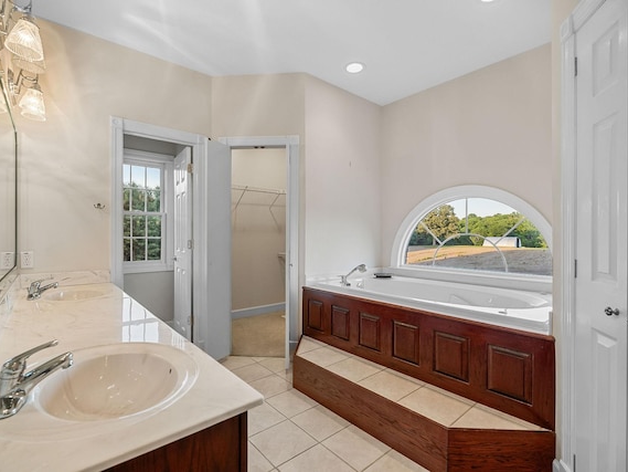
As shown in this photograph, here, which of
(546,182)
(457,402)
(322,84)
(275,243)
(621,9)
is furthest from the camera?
(275,243)

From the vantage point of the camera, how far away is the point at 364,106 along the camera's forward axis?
3.57 metres

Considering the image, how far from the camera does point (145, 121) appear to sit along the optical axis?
8.70 feet

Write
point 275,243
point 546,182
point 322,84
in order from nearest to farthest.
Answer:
point 546,182 < point 322,84 < point 275,243

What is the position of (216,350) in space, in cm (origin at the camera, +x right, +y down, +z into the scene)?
(-92, 108, 300)

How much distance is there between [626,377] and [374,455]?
1252 mm

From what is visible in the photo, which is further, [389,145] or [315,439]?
[389,145]

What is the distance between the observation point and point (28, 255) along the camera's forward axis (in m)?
2.13

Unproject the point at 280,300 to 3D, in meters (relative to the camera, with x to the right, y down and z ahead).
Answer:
(-0.51, 0.98, 4.88)

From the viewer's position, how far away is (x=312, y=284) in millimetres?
3016

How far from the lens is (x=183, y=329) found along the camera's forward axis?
10.1ft

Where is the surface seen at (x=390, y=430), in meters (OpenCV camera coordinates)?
(0.45, 1.14, 1.87)

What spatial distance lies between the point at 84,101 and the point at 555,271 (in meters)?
3.22

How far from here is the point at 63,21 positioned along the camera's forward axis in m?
2.24

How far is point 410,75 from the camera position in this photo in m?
3.05

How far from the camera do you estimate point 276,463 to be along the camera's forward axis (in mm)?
1732

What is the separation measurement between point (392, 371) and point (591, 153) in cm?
170

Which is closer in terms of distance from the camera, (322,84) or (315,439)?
(315,439)

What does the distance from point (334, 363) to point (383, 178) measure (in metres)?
2.22

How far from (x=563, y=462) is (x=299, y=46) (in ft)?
10.1

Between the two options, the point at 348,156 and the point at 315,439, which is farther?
the point at 348,156

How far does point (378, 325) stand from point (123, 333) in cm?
171

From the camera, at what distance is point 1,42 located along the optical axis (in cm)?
178
